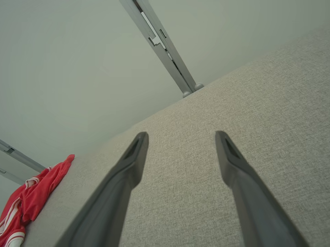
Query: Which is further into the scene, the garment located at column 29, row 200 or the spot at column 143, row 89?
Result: The spot at column 143, row 89.
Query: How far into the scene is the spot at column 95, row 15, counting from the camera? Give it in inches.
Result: 20.9 in.
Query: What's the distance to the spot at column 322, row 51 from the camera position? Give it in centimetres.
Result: 24.3 cm.
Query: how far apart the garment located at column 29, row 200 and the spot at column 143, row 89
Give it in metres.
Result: 0.475 m.
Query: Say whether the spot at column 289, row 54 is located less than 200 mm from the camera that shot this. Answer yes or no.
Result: No.
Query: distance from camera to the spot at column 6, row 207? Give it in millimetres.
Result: 434 mm.
